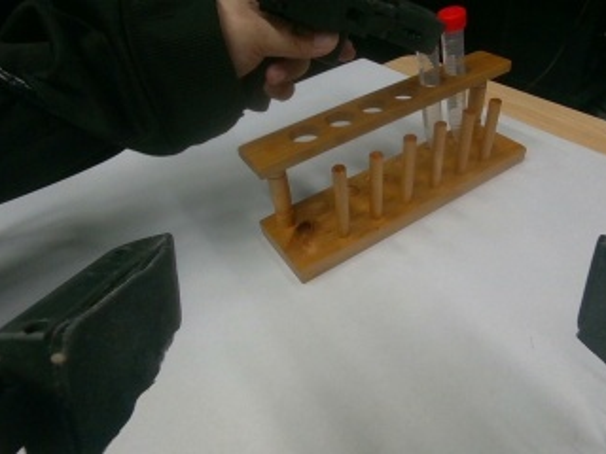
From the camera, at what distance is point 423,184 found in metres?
0.337

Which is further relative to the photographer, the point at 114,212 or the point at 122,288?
the point at 114,212

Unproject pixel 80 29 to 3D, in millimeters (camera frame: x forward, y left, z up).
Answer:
(237, 122, 110)

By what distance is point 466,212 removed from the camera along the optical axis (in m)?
0.327

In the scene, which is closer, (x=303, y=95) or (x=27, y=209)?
(x=27, y=209)

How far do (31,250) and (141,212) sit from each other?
0.301 feet

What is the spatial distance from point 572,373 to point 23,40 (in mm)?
372

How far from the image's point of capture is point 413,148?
286 mm

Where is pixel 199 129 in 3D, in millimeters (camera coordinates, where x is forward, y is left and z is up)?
(274, 67, 64)

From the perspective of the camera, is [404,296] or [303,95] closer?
[404,296]

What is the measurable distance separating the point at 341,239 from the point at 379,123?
89mm

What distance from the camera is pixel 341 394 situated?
0.766 feet

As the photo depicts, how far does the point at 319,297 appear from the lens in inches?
11.31

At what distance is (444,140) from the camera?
301 millimetres

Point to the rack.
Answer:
(381, 180)

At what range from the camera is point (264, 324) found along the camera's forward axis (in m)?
0.277

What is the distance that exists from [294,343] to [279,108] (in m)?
0.330

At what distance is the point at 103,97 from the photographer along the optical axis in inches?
9.72
